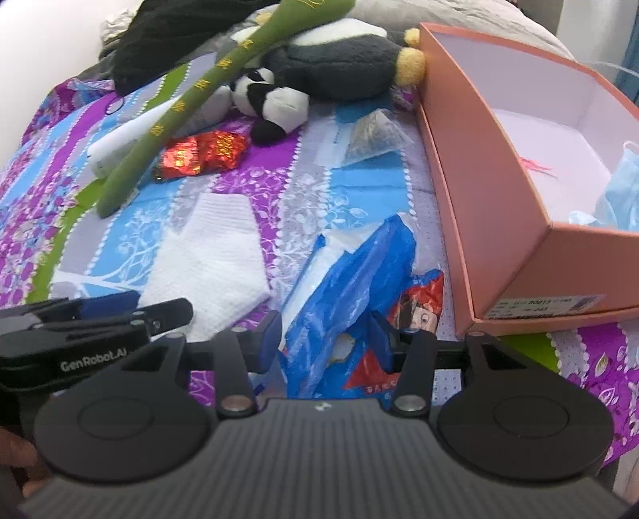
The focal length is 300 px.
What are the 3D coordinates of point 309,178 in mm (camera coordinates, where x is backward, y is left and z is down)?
(-281, 15, -66)

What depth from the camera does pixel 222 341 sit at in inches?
3.37

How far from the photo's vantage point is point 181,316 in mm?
178

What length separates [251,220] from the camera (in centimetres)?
25.1

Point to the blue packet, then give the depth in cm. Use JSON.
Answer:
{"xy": [352, 276], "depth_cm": 14.0}

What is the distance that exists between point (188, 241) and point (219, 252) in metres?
0.039

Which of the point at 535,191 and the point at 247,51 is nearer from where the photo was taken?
the point at 535,191

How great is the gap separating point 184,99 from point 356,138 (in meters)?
0.202

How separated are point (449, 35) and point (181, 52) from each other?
1.678ft

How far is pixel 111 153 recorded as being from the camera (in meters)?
0.300

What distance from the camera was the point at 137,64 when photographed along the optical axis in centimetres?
44.2

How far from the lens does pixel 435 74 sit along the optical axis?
237 millimetres

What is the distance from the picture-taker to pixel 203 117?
0.331 metres

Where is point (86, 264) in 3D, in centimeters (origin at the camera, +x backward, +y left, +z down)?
(-23.2, 24.4, 1.9)

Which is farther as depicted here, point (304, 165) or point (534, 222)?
point (304, 165)

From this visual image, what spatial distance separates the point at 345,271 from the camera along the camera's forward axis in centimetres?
14.1

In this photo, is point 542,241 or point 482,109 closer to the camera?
point 542,241

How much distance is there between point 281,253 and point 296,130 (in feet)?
0.586
